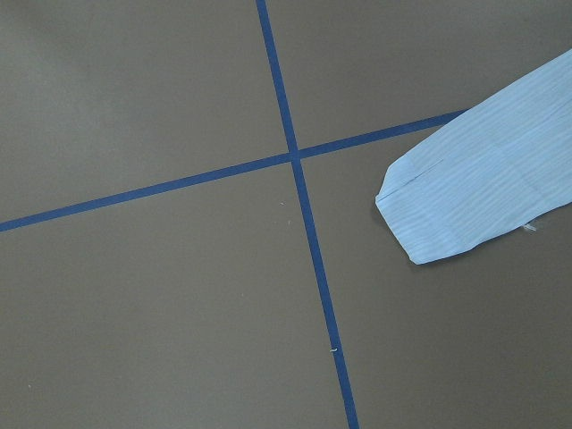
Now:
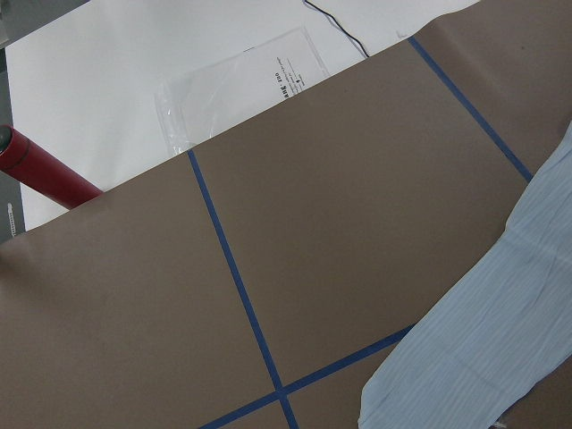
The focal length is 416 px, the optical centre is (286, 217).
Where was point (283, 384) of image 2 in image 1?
[299, 148]
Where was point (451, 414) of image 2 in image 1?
[481, 208]
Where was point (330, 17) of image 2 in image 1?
out of view
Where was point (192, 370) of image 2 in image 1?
[194, 113]
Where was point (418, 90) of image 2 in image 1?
out of view
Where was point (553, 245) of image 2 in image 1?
out of view
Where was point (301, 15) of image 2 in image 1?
out of view
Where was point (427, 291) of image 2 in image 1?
[494, 74]
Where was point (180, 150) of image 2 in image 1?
out of view
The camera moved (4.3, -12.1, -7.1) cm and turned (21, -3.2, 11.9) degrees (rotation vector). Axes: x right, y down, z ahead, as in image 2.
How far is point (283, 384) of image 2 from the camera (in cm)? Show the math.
Match in image 1: (299, 148)
Lens distortion: small
Without the rotation = (299, 148) rotated by (-21, 3.2, -11.9) degrees = (324, 297)
Parallax in y = 297 - 384 = -87 px
Pixels from centre = 297 - 217 = 80 px
Depth = (focal length · move down - pixels from centre · move ahead) / parallax = (416 · (-12.1) - 80 · (-7.1)) / (-87) = (-5033.6 - (-568)) / (-87) = -4465.6 / (-87) = 51.3 cm
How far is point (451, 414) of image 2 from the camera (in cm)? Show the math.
Match in image 1: (481, 208)
Lens distortion: small
Without the rotation = (481, 208) rotated by (-21, 3.2, -11.9) degrees = (529, 320)
Parallax in y = 320 - 414 = -94 px
Pixels from centre = 320 - 217 = 103 px
Depth = (focal length · move down - pixels from centre · move ahead) / parallax = (416 · (-12.1) - 103 · (-7.1)) / (-94) = (-5033.6 - (-731.3)) / (-94) = -4302.3 / (-94) = 45.8 cm
